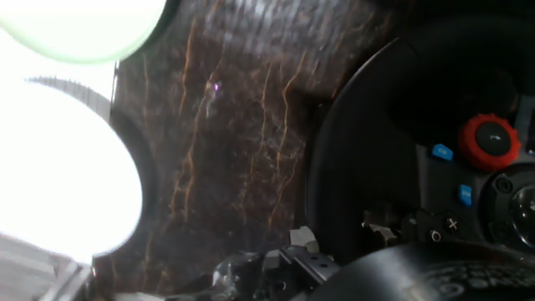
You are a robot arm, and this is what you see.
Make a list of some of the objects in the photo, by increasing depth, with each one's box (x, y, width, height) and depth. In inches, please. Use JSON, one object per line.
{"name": "pale green bowl", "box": [0, 0, 166, 64], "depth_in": 14.2}
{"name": "white round plate", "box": [0, 82, 142, 181], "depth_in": 16.9}

